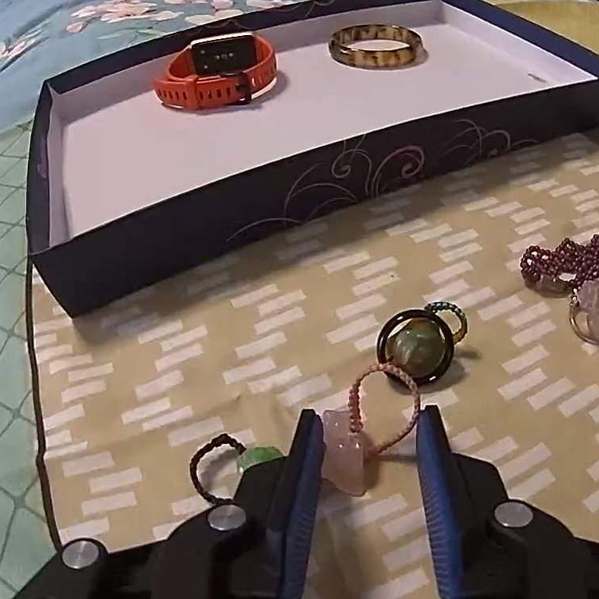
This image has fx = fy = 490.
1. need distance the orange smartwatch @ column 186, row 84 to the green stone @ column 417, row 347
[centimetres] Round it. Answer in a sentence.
The real-world distance between the orange smartwatch @ column 186, row 84 and the green stone @ column 417, row 347 is approximately 20 centimeters.
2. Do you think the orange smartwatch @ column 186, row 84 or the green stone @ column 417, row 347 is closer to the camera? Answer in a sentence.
Of the green stone @ column 417, row 347 and the orange smartwatch @ column 186, row 84, the one nearer the lens is the green stone.
